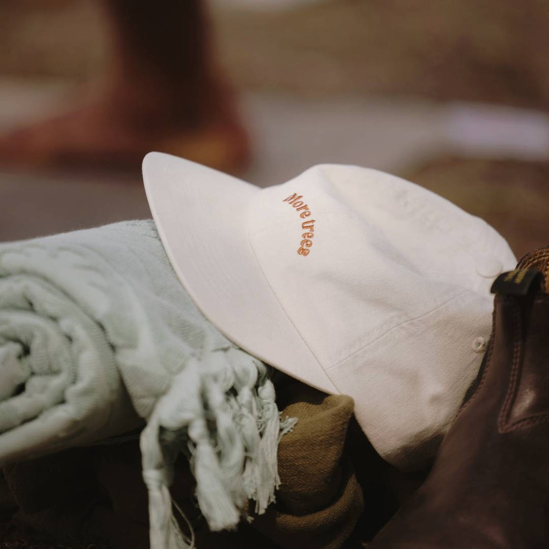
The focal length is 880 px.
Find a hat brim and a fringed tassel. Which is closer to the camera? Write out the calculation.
Hat brim: at (223, 261), depth: about 56.3 cm
Fringed tassel: at (210, 482), depth: about 47.4 cm
Comparison: 47.4 < 56.3
Answer: fringed tassel
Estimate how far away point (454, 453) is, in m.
0.512
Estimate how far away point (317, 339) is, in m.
0.549
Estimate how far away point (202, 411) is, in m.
0.483
